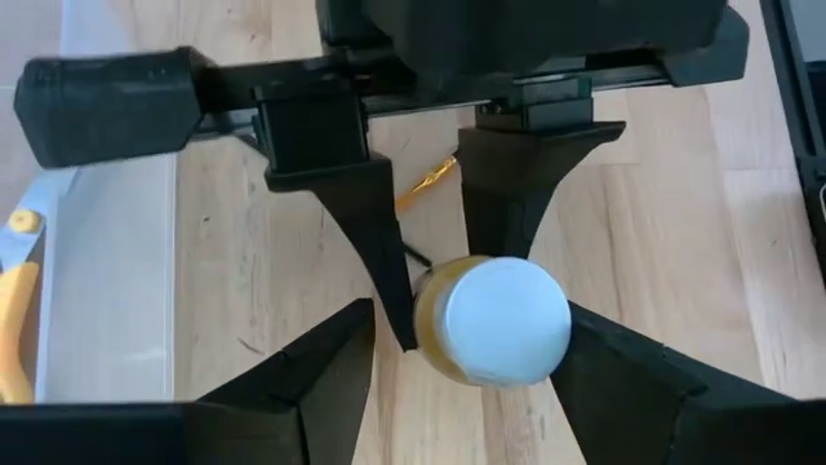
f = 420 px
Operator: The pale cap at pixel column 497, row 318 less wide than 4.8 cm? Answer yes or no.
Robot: yes
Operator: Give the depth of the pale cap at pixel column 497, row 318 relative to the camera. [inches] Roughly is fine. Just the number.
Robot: 3
